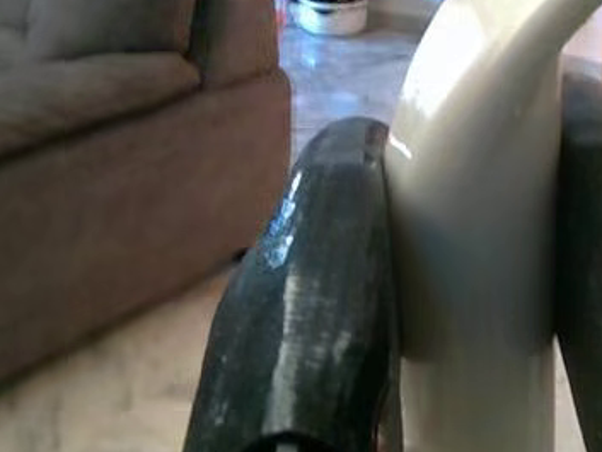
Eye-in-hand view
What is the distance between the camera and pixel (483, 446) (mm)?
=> approximately 89mm
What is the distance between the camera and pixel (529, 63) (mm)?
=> approximately 62mm
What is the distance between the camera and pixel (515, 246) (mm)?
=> approximately 72mm
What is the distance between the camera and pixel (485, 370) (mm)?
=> approximately 82mm
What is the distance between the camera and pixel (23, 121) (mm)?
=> approximately 1026mm
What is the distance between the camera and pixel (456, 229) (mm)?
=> approximately 71mm
